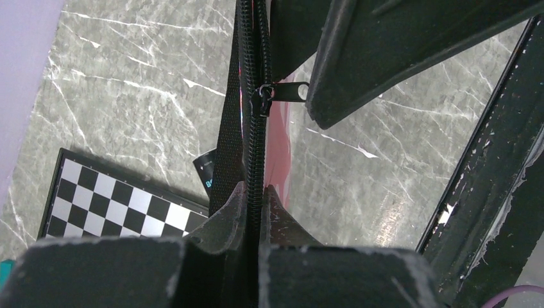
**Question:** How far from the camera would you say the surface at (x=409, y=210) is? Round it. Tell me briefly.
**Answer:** The depth is 40 centimeters.

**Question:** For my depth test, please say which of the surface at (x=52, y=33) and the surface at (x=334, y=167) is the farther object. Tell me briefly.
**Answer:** The surface at (x=52, y=33) is the farther one.

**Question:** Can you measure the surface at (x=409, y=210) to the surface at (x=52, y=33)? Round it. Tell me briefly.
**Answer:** I get 67 centimeters.

